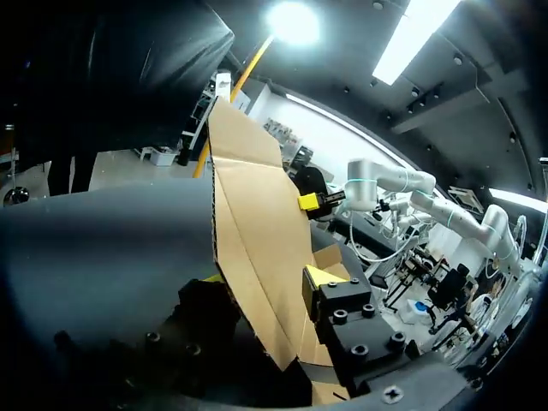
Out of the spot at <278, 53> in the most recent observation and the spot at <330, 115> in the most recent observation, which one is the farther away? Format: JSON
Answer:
{"estimate": "spot at <330, 115> in the most recent observation"}
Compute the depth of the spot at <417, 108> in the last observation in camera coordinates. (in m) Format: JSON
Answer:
{"estimate_m": 2.30}
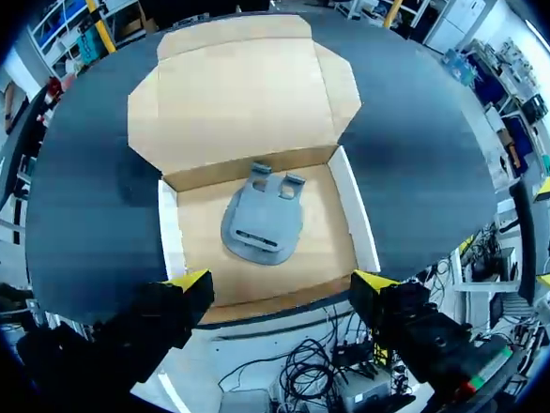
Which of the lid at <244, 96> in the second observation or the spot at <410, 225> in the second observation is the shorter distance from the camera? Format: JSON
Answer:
{"estimate": "lid at <244, 96> in the second observation"}
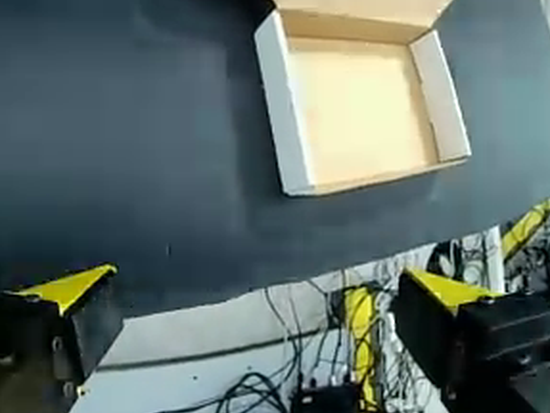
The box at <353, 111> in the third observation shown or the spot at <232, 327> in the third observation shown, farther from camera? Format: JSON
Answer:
{"estimate": "spot at <232, 327> in the third observation shown"}
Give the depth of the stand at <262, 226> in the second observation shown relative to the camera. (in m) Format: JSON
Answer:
{"estimate_m": 0.19}
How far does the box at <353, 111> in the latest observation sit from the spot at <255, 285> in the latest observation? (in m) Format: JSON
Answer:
{"estimate_m": 0.18}
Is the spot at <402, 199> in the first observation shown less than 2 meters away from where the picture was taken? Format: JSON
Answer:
{"estimate": true}
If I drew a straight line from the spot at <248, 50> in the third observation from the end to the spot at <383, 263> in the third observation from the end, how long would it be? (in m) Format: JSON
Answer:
{"estimate_m": 4.85}
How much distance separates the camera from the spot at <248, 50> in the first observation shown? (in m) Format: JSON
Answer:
{"estimate_m": 3.12}
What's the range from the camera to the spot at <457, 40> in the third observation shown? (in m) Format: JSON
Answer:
{"estimate_m": 0.45}
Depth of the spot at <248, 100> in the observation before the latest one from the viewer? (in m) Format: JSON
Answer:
{"estimate_m": 0.19}
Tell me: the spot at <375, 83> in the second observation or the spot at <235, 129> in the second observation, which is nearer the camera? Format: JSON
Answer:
{"estimate": "spot at <235, 129> in the second observation"}
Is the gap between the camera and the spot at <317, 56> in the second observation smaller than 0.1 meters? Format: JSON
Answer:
{"estimate": false}
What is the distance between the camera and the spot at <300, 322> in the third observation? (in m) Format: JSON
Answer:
{"estimate_m": 1.15}
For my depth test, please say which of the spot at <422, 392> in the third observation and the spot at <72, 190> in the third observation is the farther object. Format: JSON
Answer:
{"estimate": "spot at <422, 392> in the third observation"}
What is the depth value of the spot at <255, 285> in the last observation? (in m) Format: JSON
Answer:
{"estimate_m": 0.31}
